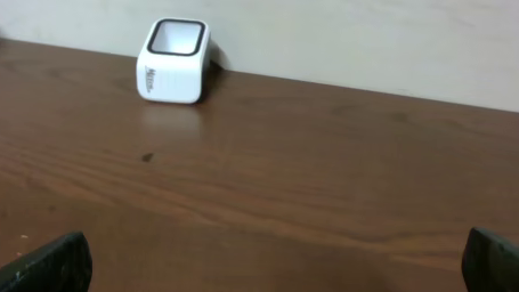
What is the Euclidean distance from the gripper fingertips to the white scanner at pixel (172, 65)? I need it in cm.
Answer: About 42.5cm.
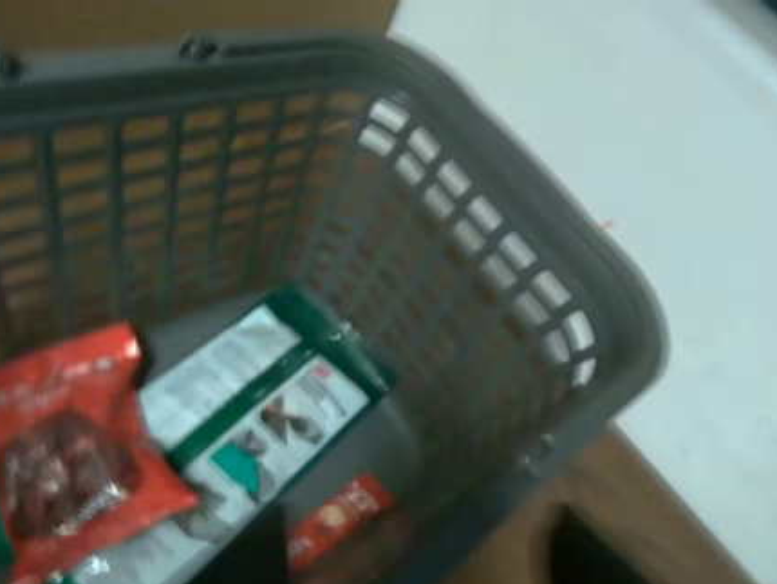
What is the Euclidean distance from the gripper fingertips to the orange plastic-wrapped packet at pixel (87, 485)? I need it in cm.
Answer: About 34.5cm.
